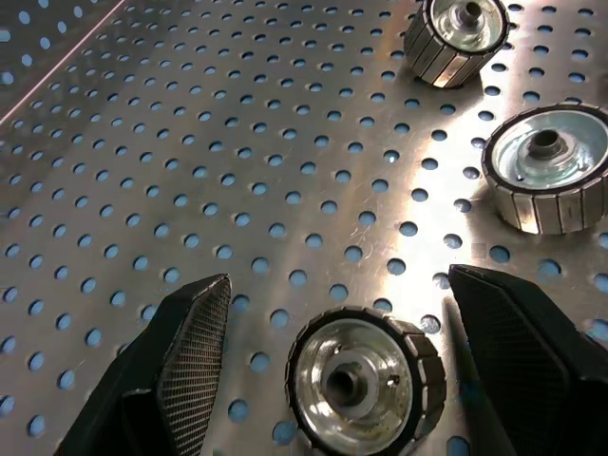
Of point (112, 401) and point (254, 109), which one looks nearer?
point (112, 401)

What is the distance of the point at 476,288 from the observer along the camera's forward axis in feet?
0.307

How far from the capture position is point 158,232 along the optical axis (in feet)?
0.455

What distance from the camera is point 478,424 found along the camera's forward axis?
9.5 centimetres

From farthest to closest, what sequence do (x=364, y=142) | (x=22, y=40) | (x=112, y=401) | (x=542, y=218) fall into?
1. (x=22, y=40)
2. (x=364, y=142)
3. (x=542, y=218)
4. (x=112, y=401)

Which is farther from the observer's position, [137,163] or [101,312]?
[137,163]

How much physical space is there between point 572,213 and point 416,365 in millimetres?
69

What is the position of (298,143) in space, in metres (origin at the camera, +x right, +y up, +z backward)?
(-0.002, 0.034, -0.148)

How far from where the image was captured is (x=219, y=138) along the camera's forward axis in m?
0.156

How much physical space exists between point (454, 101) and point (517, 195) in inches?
2.25

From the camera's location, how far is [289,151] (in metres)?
0.147

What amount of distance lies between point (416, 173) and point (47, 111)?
0.585 feet

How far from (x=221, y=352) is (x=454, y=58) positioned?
0.440 ft

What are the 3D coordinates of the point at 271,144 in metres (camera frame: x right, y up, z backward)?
(-0.013, 0.034, -0.150)

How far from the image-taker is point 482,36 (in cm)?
14.0

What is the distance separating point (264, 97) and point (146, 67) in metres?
0.070

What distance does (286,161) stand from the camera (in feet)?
0.474

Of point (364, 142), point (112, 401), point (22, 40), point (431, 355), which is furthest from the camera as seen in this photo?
point (22, 40)

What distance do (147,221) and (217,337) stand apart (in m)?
0.062

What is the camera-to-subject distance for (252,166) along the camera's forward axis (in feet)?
0.478

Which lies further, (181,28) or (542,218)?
(181,28)

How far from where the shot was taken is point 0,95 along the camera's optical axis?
18.2cm

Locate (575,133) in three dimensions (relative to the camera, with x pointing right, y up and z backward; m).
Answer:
(0.079, 0.029, -0.108)
